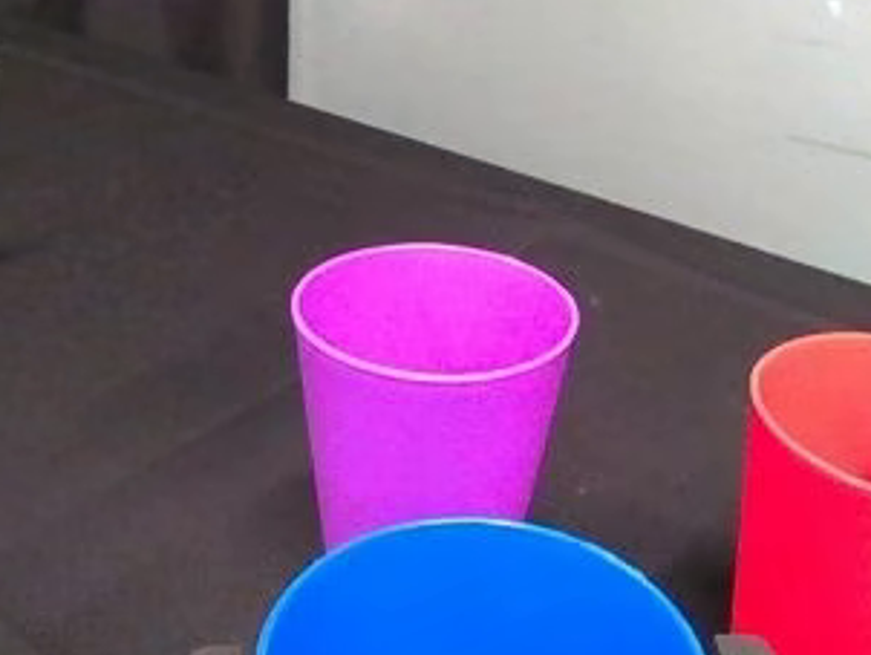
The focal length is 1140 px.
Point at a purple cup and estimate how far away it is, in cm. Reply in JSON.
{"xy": [436, 347], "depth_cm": 29.1}
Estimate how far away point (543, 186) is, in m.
0.535
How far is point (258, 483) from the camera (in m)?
0.328
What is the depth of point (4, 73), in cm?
65.4
